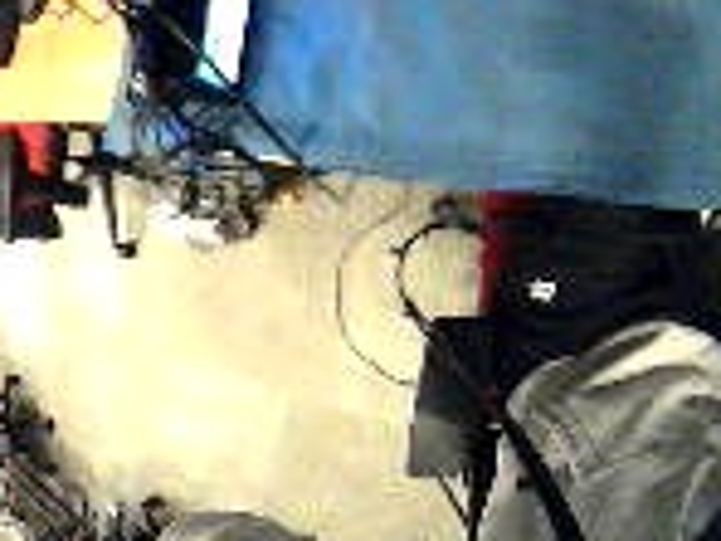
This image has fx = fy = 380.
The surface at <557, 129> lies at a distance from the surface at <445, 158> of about ninety-nine millimetres.
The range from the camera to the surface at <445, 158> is three hundred thirteen millimetres.
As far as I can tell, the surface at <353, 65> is three hundred five millimetres from the camera.
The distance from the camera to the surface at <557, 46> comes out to two hundred seventy-eight millimetres.
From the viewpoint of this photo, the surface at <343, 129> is three hundred twenty millimetres away.
